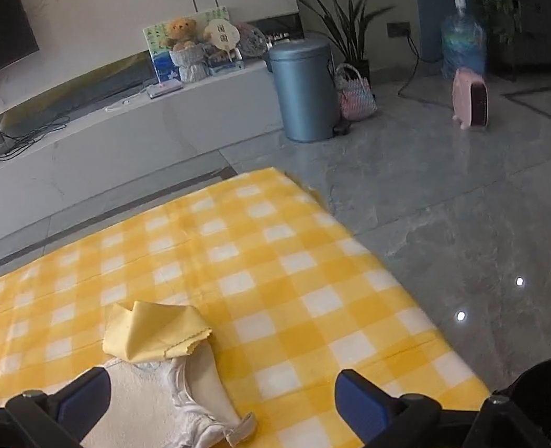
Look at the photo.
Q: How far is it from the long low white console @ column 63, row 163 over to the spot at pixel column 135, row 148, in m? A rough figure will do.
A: 0.30 m
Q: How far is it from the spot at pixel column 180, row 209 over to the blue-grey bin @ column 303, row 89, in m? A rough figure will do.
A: 1.11 m
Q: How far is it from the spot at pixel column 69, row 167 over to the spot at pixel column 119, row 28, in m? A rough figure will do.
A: 0.64 m
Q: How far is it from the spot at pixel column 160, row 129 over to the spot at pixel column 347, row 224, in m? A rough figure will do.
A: 0.87 m
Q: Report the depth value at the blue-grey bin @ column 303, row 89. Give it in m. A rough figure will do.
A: 1.43 m
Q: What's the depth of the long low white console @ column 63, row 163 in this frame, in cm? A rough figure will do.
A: 140 cm
